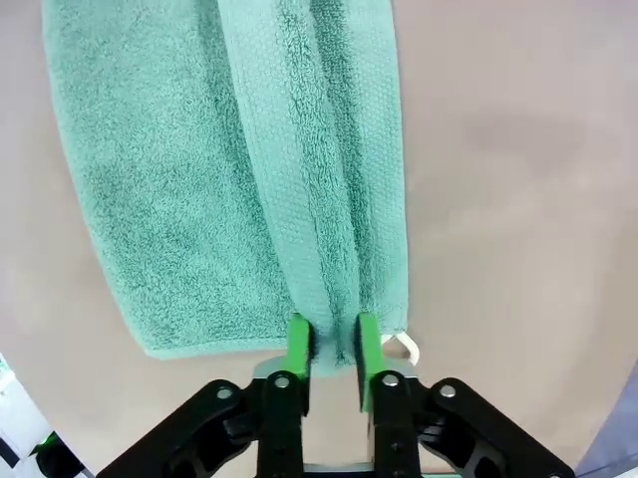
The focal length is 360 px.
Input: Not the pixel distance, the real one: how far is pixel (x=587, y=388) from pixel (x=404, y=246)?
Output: Around 19.9 cm, point to point.
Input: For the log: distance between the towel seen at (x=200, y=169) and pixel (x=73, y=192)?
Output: Around 9.4 cm, point to point.
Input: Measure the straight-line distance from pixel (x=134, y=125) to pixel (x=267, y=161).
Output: Just about 7.0 cm.
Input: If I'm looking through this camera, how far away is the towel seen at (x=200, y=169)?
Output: Approximately 15.4 cm.
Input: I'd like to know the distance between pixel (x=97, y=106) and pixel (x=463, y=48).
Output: It's about 16.9 cm.
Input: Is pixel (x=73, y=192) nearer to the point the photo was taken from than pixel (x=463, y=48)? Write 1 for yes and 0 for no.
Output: 0
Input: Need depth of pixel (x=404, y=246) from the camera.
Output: Around 16.6 cm.
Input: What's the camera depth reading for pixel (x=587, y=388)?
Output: Roughly 20.4 cm.
